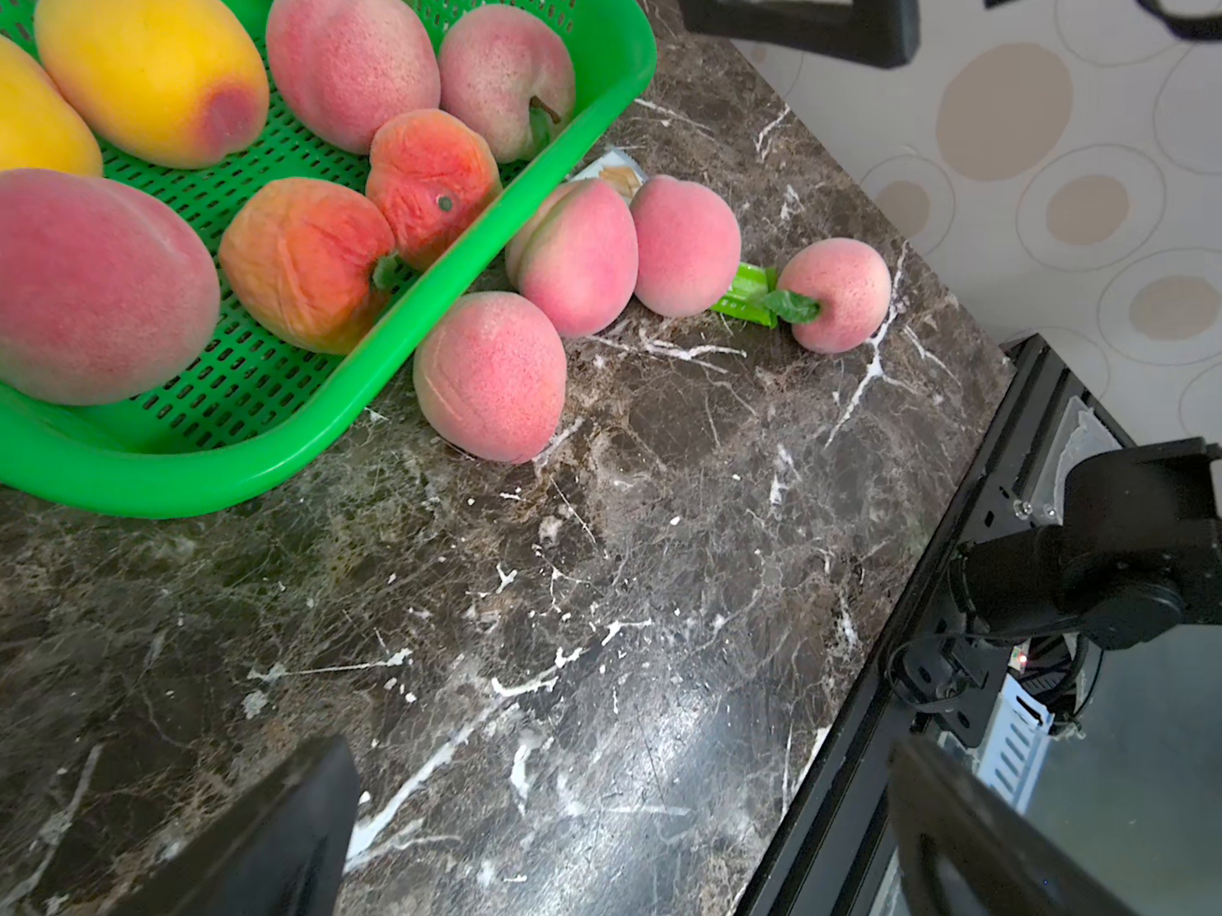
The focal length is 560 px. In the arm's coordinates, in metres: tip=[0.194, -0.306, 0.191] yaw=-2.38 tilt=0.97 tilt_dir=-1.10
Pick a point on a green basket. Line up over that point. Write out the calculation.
Green basket: at (93, 452)
Where the gripper would land: (460, 739)
Gap right in the image ≈ -0.123 m
Gap up in the image ≈ 0.071 m
Image right, in the arm's axes = (cos(yaw), sin(yaw)) = (cos(-2.38), sin(-2.38)) = (-0.724, -0.690)
Image up, in the arm's axes = (-sin(yaw), cos(yaw)) = (0.690, -0.724)
Move = gap right * image right + gap up * image up = -0.123 * (-0.724, -0.690) + 0.071 * (0.690, -0.724) = (0.138, 0.033) m
Goal = tip + move = (0.194, -0.306) + (0.138, 0.033) = (0.332, -0.273) m
Length of the move = sqrt(0.138^2 + 0.033^2) = 0.142 m
Already lined up (within 0.02 m)? 0.142 >= 0.02, so no
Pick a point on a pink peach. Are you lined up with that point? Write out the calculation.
Pink peach: at (686, 226)
Where the gripper would land: (460, 739)
Gap right in the image ≈ 0.088 m
Gap up in the image ≈ 0.250 m
Image right, in the arm's axes = (cos(yaw), sin(yaw)) = (cos(-2.38), sin(-2.38)) = (-0.724, -0.690)
Image up, in the arm's axes = (-sin(yaw), cos(yaw)) = (0.690, -0.724)
Move = gap right * image right + gap up * image up = 0.088 * (-0.724, -0.690) + 0.250 * (0.690, -0.724) = (0.109, -0.242) m
Goal = tip + move = (0.194, -0.306) + (0.109, -0.242) = (0.303, -0.548) m
Length of the move = sqrt(0.109^2 + (-0.242)^2) = 0.265 m
Lined up (within 0.02 m)? 0.265 >= 0.02, so no
